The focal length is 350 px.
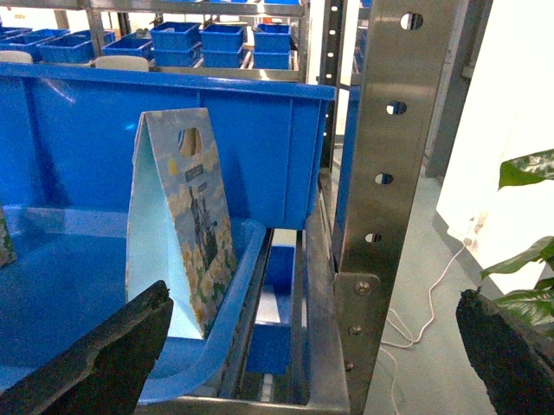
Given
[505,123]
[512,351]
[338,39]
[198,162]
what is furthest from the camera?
[505,123]

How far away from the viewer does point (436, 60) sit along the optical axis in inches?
8.42

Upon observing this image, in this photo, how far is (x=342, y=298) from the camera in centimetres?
30.0

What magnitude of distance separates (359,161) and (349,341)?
17.2 centimetres

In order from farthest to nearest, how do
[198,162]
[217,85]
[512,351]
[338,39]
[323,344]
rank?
[338,39] > [217,85] > [198,162] > [323,344] > [512,351]

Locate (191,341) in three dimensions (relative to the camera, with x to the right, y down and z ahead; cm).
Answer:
(-6.8, 9.4, 25.7)

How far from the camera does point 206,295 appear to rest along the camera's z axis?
0.26 m

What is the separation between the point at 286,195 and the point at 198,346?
0.685 feet

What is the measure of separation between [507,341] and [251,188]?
0.35 metres

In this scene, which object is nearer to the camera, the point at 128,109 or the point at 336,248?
the point at 336,248

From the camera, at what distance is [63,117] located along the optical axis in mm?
388

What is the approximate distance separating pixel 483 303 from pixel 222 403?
0.470ft

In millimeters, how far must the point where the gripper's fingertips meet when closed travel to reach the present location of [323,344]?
136

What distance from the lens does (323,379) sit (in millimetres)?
197

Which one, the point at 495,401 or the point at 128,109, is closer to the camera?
the point at 495,401

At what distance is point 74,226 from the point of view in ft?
1.36

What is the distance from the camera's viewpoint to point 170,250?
0.24m

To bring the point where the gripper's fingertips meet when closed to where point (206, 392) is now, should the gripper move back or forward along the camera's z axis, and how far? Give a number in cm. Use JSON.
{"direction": "forward", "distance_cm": 8.7}

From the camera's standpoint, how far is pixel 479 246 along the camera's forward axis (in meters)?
1.55

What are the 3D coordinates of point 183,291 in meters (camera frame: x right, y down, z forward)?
(-0.068, 0.053, 0.237)

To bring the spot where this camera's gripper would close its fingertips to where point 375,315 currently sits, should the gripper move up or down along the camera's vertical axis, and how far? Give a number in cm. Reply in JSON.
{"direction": "down", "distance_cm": 6.6}

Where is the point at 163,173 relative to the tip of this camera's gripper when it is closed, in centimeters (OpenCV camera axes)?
(-8.2, -4.8, 10.9)

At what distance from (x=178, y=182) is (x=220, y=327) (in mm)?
98

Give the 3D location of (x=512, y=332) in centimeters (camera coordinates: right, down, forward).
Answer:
(5.3, 2.7, 7.9)

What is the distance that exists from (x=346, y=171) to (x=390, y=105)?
2.49 inches

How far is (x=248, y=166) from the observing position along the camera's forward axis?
1.317 ft

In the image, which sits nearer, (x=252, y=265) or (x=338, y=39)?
(x=252, y=265)
